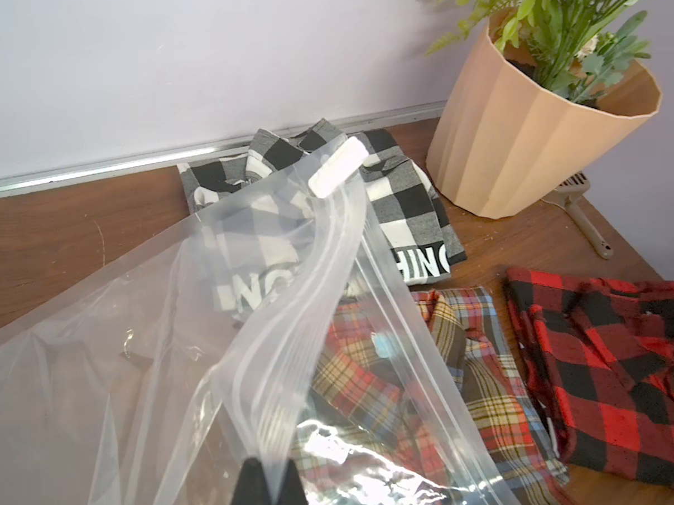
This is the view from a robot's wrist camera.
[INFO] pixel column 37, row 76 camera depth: 31.9 cm
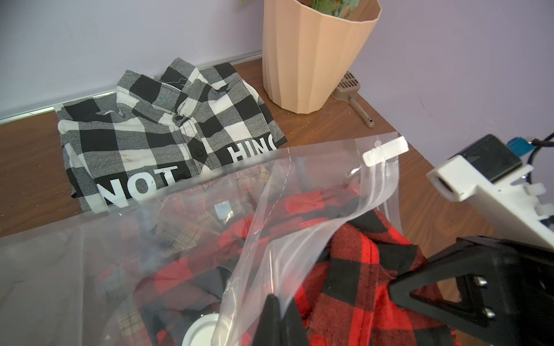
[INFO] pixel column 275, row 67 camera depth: 36.0 cm
